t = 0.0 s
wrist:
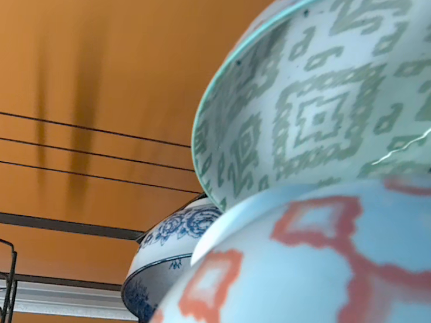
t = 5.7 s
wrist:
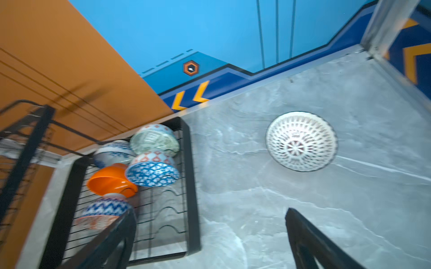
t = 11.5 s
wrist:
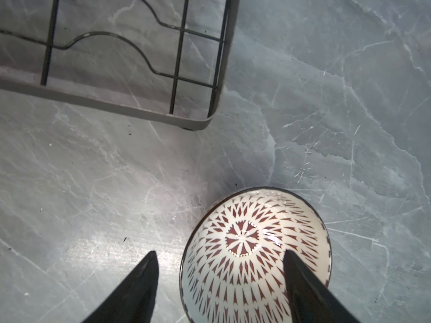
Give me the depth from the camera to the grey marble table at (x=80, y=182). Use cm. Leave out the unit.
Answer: 16.4
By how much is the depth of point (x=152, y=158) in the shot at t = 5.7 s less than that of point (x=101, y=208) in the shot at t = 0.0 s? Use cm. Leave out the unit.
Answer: 15.6
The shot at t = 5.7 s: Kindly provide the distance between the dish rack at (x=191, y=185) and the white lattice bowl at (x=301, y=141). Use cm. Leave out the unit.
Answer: 25.1
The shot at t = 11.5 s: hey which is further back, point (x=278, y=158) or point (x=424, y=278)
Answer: point (x=424, y=278)
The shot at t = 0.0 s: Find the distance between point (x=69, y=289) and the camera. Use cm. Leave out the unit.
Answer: 64.9
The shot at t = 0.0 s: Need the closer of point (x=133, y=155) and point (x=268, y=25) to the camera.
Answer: point (x=268, y=25)
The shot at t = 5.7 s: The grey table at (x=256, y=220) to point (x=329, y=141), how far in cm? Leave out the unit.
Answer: 19.3
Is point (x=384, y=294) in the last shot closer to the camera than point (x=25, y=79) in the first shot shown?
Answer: Yes
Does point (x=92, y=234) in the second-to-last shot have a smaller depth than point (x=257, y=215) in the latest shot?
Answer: No
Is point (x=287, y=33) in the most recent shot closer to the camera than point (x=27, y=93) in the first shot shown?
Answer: Yes
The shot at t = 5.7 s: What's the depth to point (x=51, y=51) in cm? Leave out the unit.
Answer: 33.2
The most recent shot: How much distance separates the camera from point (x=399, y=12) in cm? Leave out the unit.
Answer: 19.6
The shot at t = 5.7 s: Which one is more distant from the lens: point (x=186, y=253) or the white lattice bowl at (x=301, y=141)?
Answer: white lattice bowl at (x=301, y=141)
